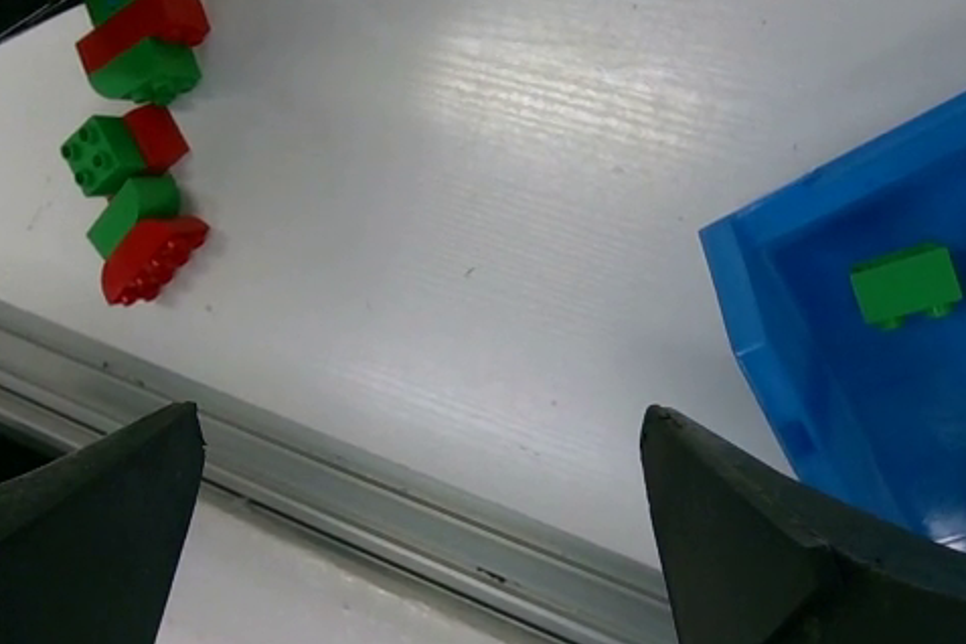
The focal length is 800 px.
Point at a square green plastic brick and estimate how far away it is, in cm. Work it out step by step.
Pixel: (910, 282)
Edge pixels: (895, 255), (914, 312)
Size in pixels = sqrt((914 - 895)^2 + (312 - 255)^2) = 60 px
True size: about 2.1 cm
Distance = focal length * true size / size in pixels = 800 * 2.1 / 60 = 28.0 cm
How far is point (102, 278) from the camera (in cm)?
43.3
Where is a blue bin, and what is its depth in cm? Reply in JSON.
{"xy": [888, 420], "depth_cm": 31.3}
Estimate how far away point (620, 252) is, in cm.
34.8
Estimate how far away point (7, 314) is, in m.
0.522
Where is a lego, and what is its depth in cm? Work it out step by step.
Pixel: (154, 248)
Edge pixels: (111, 302), (183, 217)
Size in pixels = sqrt((183 - 111)^2 + (302 - 217)^2) = 111 px
True size: about 6.3 cm
Distance = focal length * true size / size in pixels = 800 * 6.3 / 111 = 45.4 cm
